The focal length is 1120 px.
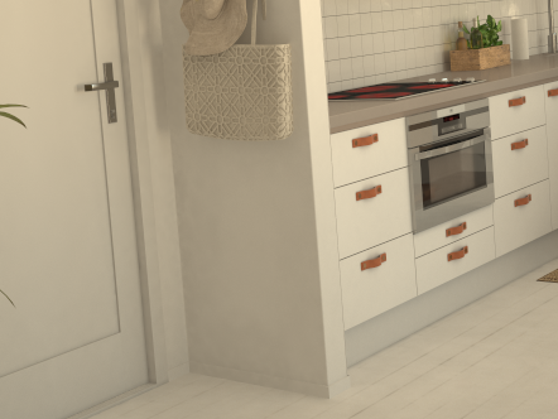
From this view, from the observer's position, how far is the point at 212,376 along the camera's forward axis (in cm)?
414

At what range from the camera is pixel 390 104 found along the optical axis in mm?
4153

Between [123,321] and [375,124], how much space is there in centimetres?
116

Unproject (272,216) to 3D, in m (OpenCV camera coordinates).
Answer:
(-0.03, 0.02, 3.85)

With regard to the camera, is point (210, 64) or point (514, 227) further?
point (514, 227)

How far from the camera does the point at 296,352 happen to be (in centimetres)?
390

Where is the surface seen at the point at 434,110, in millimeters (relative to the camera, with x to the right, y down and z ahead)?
(608, -392, 4469)

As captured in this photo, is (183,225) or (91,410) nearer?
(91,410)

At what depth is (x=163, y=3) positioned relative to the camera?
3958mm

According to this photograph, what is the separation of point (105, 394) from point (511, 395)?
4.43 ft

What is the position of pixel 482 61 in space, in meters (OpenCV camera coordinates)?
(1.00, -0.74, 5.63)

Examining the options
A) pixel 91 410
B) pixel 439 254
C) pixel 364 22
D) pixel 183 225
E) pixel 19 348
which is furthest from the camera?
pixel 364 22

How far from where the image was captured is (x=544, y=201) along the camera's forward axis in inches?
211

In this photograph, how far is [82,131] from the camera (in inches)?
147

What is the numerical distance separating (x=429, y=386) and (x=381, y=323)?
46 cm

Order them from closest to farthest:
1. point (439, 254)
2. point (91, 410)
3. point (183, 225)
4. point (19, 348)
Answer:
point (19, 348), point (91, 410), point (183, 225), point (439, 254)

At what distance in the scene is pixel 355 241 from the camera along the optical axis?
13.3 ft

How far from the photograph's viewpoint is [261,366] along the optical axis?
4.00m

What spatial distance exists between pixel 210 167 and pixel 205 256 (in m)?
0.33

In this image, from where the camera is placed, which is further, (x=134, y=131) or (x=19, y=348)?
(x=134, y=131)

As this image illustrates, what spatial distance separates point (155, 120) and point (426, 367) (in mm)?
1301

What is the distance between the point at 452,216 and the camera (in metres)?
4.60

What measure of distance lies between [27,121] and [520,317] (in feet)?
7.28
